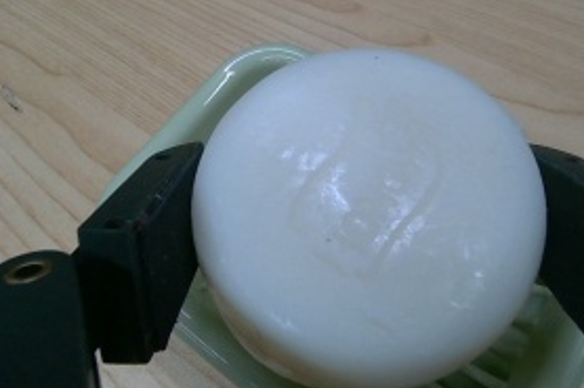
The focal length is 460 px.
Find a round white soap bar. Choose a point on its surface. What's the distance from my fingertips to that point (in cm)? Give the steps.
Where the fingertips would meet: at (358, 183), depth ≈ 11.2 cm
Round white soap bar: at (370, 204), depth ≈ 7.6 cm
Forward = object depth - fingertip depth = 7.6 - 11.2 = -3.6 cm
Right of the fingertips ≈ -0.1 cm
Down from the fingertips ≈ 0.1 cm
Straight-line distance = √(forward² + right² + down²) = √((-3.6)² + (-0.1)² + 0.1²) = 3.6 cm
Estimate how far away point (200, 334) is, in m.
0.13
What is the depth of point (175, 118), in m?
0.13
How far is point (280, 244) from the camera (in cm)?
7.5
